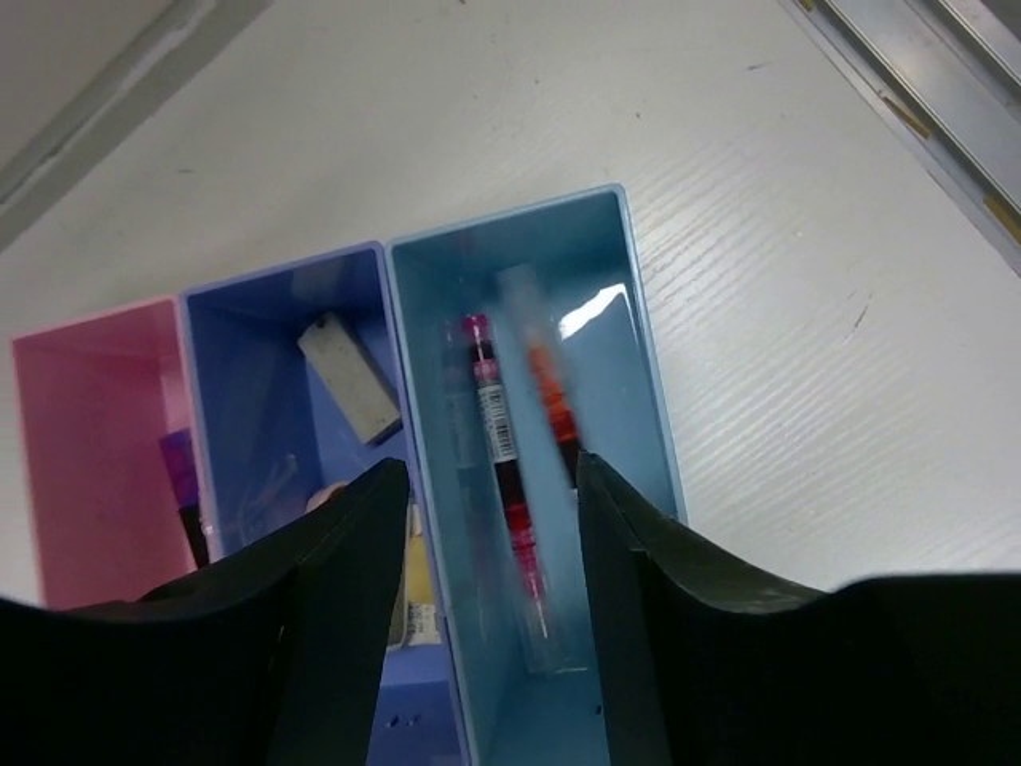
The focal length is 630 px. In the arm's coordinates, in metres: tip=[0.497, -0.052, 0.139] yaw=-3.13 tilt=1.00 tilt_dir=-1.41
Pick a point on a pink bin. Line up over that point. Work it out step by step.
Pink bin: at (101, 379)
Where the gripper would land: (562, 462)
Offset right in the picture: about -0.183 m
Offset up in the picture: about 0.036 m
Picture right, in the arm's axes = (cos(yaw), sin(yaw)) = (cos(-3.13), sin(-3.13)) = (-1.000, -0.012)
Picture up, in the arm's axes = (-sin(yaw), cos(yaw)) = (0.012, -1.000)
Move = offset right * picture right + offset up * picture up = -0.183 * (-1.000, -0.012) + 0.036 * (0.012, -1.000) = (0.183, -0.034) m
Target = tip + move = (0.497, -0.052) + (0.183, -0.034) = (0.680, -0.086) m
Distance to move = sqrt(0.183^2 + (-0.034)^2) = 0.186 m
Lined up to begin with (within 0.02 m)? 0.186 >= 0.02, so no
